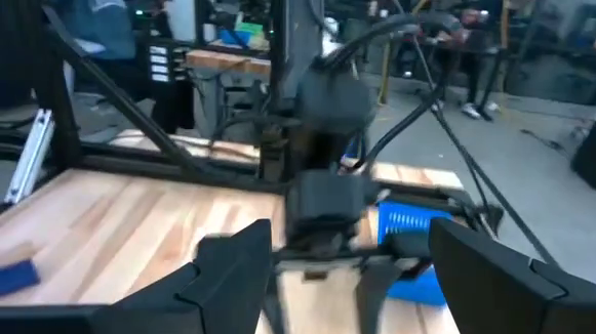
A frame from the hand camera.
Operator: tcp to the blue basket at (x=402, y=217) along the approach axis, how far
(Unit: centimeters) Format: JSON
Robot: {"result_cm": 37.2}
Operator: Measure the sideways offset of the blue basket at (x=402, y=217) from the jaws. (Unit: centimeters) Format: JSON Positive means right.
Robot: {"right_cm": 10.8}
